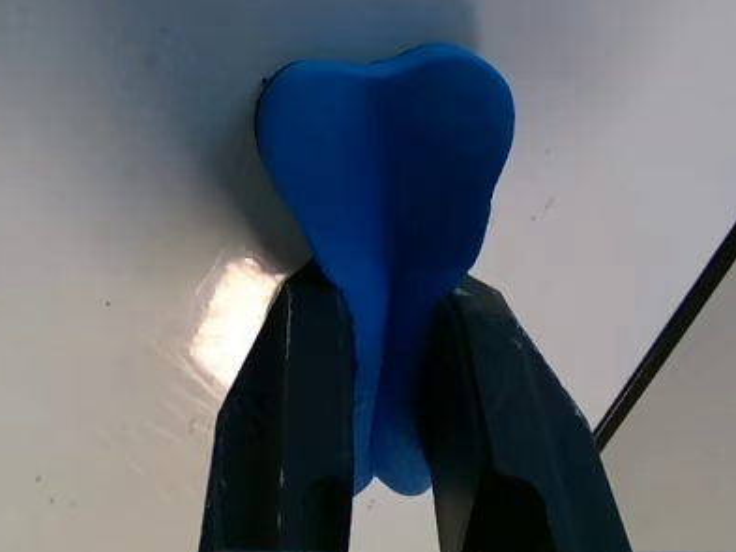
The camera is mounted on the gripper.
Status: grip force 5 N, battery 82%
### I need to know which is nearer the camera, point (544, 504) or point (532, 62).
point (544, 504)

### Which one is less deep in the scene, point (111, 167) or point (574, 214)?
point (111, 167)

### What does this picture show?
Two dark gripper jaws are squeezing a soft-looking blue object above a pale, shiny surface.

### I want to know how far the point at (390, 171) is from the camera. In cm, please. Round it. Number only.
10

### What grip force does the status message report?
The reported grip force is 5 N.

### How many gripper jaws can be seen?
Two jaws

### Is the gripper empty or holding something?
The gripper is holding something between its jaws.

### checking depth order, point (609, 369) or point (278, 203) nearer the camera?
point (278, 203)

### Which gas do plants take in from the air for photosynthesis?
Plants take in carbon dioxide for photosynthesis.

